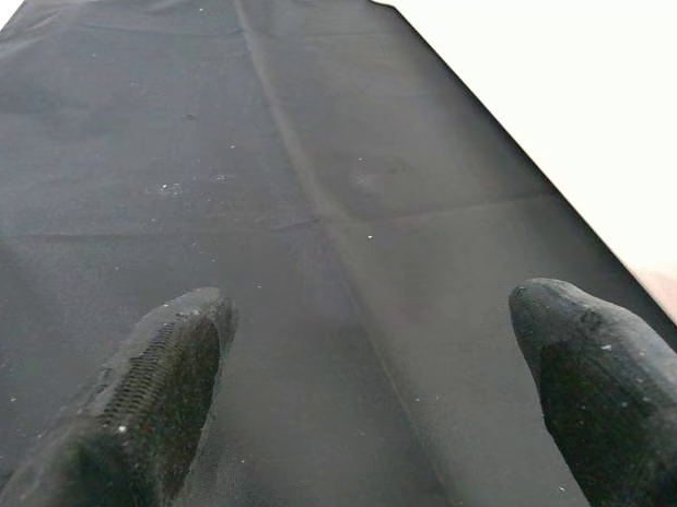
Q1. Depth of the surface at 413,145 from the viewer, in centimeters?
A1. Somewhere near 28 cm.

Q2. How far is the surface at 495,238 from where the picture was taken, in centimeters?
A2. 23 cm.

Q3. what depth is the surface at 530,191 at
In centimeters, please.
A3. Looks like 26 cm.

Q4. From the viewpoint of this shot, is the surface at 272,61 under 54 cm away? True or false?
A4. True

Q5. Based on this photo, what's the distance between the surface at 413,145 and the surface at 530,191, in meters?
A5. Close to 0.08 m.

